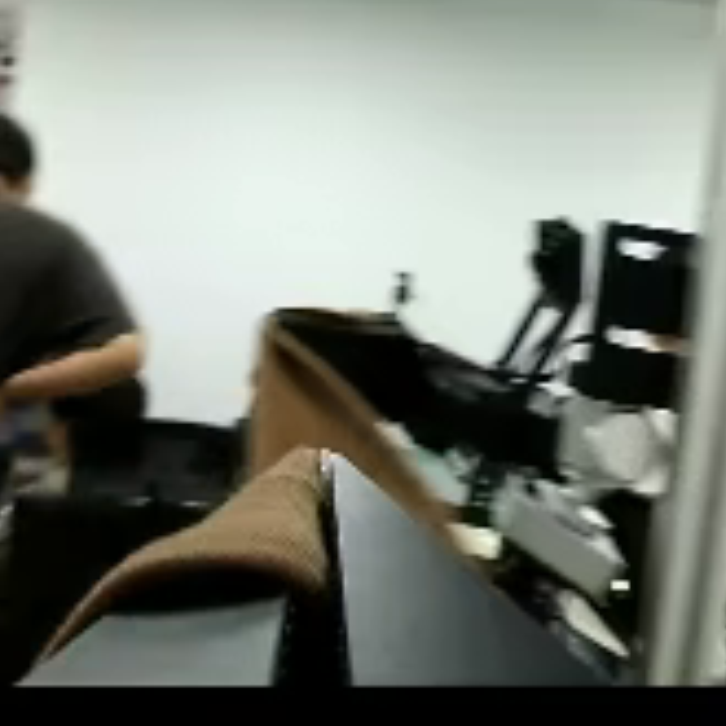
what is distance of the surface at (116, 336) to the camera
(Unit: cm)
185.9

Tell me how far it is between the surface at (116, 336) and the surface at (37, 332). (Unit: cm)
13.8

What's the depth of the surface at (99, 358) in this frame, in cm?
182.4

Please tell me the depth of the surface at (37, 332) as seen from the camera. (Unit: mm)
1835

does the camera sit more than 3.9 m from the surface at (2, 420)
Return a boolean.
false

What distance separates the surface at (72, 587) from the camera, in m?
1.859

